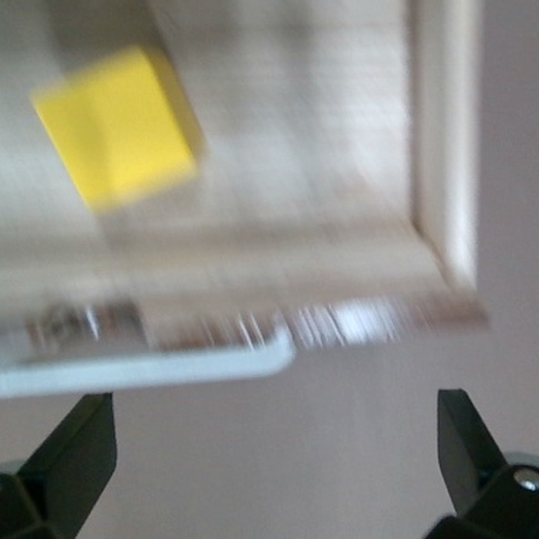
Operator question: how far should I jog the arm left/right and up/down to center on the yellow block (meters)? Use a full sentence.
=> You point straight at the yellow block after moving 0.067 m left and 0.082 m up.
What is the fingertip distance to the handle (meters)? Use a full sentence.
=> The handle sits 0.108 m from the gripper's fingertips.
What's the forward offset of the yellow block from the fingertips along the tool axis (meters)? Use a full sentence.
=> Along the tool axis, the yellow block sits beyond the tool tip by 0.071 m.
